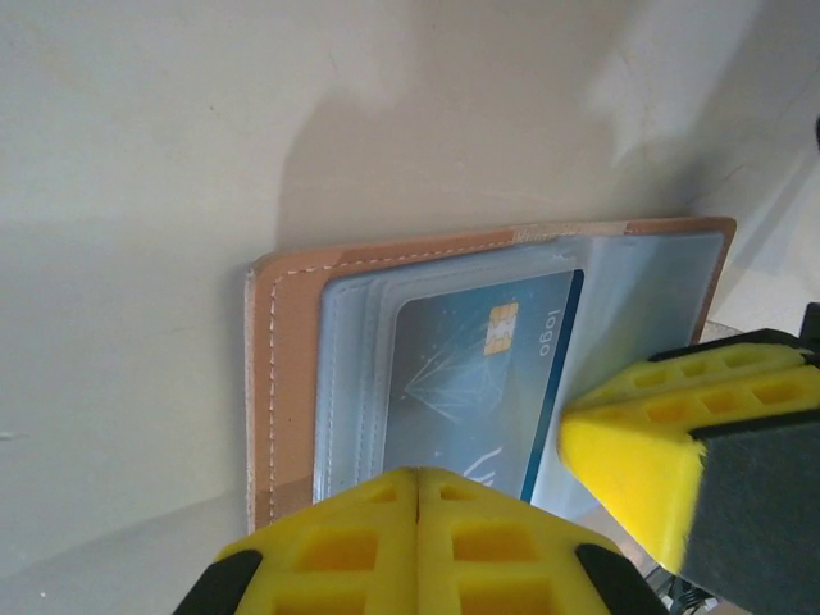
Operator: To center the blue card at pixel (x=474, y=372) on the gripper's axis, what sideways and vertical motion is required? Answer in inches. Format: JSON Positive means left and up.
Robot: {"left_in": -0.5, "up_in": 0.5}
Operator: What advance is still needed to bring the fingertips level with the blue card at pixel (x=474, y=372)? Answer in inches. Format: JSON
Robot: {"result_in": 0.8}
